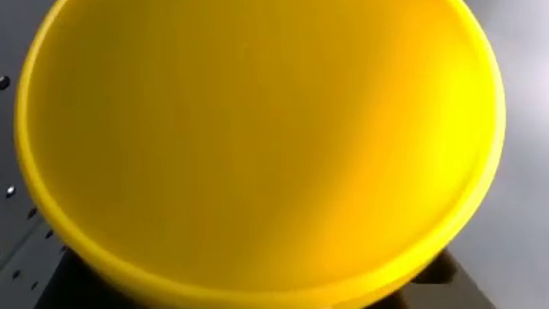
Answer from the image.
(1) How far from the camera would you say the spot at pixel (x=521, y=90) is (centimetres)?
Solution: About 32.9cm from the camera.
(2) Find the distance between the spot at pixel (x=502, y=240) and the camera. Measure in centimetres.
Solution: The camera is 26.7cm from the spot at pixel (x=502, y=240).
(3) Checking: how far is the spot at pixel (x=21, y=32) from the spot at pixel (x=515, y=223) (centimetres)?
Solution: I get 26.9cm.
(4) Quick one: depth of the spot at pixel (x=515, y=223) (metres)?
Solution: 0.273m, roughly.
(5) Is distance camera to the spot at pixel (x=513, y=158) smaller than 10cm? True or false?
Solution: false
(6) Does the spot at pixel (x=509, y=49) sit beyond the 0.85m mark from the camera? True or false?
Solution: false
